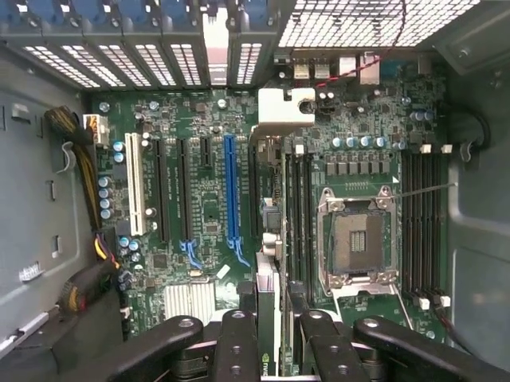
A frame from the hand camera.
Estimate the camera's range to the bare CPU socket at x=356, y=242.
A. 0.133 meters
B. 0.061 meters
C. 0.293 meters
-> C
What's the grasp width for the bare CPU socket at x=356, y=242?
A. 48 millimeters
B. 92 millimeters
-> A
